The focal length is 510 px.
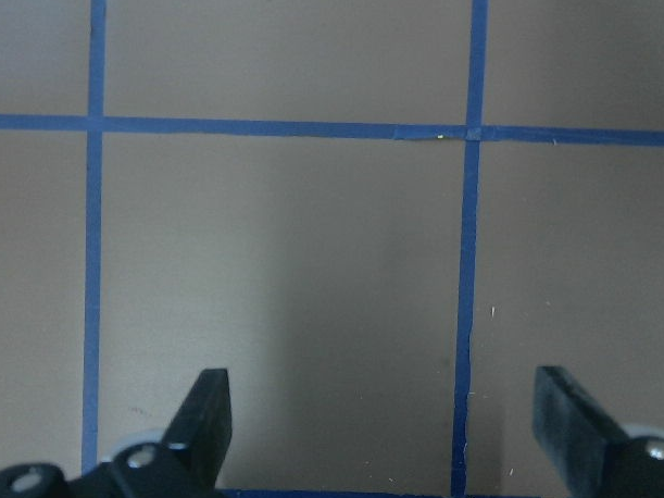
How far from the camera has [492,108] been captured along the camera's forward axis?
1.048 ft

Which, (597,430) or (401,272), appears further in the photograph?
(401,272)

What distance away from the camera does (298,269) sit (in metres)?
0.326

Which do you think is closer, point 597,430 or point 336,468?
point 597,430

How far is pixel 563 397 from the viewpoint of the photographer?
121mm

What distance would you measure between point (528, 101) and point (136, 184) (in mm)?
255

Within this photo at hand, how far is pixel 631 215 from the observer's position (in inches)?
12.51

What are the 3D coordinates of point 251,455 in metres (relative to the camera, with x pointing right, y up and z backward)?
(-0.052, -0.133, -0.329)

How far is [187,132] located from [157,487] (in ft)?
0.894

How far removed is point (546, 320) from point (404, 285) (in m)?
0.093

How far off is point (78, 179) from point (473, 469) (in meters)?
0.314

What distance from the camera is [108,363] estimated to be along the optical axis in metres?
0.331

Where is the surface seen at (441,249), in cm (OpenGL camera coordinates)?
(7.0, 0.0, -32.2)

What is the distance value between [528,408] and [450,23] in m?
0.250

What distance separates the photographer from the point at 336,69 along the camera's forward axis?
0.322 m

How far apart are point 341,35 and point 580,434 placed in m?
0.278

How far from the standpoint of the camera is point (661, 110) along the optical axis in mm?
316

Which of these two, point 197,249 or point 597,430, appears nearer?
point 597,430

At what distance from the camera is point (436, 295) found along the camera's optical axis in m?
0.323

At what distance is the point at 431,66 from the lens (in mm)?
320

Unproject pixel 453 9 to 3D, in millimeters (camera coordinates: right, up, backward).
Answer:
(77, 151, -318)
